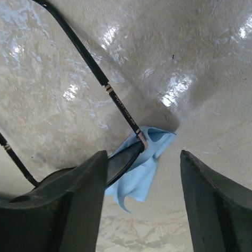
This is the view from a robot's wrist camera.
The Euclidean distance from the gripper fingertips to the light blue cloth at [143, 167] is 5.2 cm.
